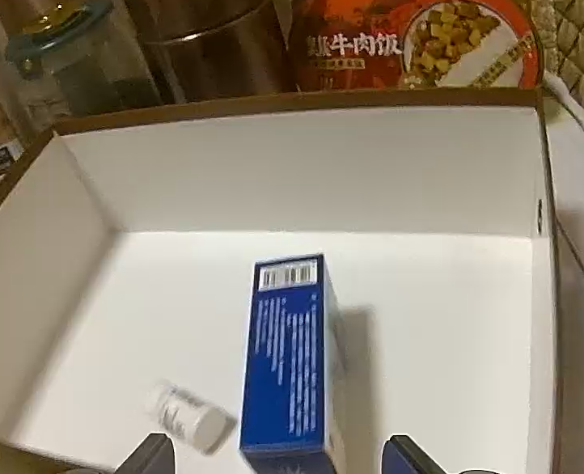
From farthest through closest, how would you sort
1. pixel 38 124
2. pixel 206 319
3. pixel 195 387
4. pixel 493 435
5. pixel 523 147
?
pixel 38 124
pixel 206 319
pixel 195 387
pixel 523 147
pixel 493 435

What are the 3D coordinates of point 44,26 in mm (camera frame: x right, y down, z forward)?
(-202, -180, 453)

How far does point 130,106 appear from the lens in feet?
1.646

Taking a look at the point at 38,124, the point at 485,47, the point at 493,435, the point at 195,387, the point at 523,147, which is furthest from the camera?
the point at 38,124

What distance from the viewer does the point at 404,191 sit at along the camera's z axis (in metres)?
0.386

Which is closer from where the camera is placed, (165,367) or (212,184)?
(165,367)

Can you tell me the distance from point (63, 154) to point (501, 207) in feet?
1.041

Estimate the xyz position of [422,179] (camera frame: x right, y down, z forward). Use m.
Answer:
(0.082, -0.037, 0.374)

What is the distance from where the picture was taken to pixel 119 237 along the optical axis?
0.491 meters

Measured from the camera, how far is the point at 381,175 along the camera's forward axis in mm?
382

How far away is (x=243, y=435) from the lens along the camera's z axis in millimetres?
260

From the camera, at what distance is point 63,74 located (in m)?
0.454

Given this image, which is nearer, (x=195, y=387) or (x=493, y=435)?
(x=493, y=435)

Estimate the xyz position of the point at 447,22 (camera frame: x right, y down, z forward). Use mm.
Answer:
(121, -169, 442)

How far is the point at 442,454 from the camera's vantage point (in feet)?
0.979

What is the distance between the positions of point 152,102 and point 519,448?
404 mm

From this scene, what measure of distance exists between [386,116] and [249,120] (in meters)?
0.087

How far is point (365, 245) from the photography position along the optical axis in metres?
0.419

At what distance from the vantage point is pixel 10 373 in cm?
38.1

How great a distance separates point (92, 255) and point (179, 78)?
15.8cm

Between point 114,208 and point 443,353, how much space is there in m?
0.282

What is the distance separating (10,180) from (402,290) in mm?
277
